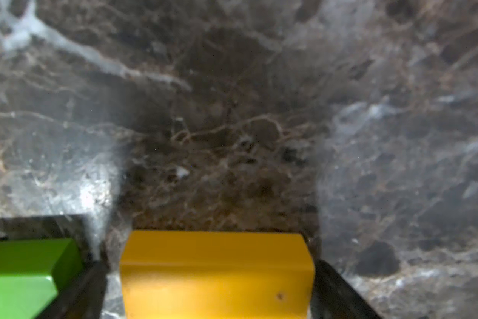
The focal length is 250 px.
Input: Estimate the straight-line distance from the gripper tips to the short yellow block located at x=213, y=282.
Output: 0.7 inches
